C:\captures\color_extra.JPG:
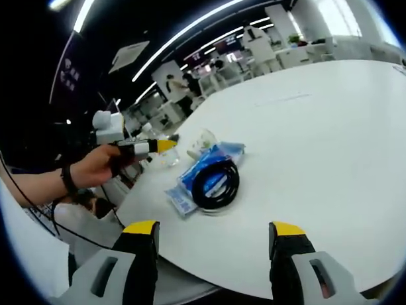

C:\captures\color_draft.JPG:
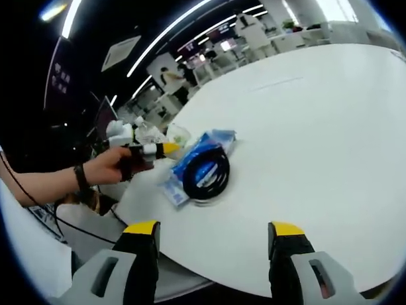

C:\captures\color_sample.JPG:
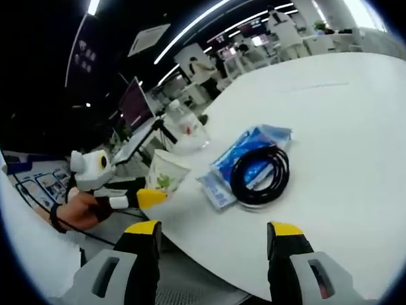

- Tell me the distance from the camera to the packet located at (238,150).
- 0.291 metres
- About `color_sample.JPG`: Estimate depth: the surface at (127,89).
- 0.629 metres
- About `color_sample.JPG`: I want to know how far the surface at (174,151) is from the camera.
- 0.626 metres
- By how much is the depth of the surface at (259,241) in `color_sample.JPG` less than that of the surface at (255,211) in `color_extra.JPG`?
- 0.048 metres
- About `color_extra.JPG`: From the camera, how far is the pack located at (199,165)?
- 0.349 metres
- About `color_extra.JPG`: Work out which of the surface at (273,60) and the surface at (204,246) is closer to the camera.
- the surface at (204,246)
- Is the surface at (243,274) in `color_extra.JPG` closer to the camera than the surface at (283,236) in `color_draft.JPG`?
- nope
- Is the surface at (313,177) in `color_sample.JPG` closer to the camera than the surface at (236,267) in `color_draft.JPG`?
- nope
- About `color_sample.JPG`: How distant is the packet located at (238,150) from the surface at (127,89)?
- 0.683 metres
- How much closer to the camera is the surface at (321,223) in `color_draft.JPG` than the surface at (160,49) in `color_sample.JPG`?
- 3.460 metres
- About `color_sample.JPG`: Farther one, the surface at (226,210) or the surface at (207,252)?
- the surface at (226,210)
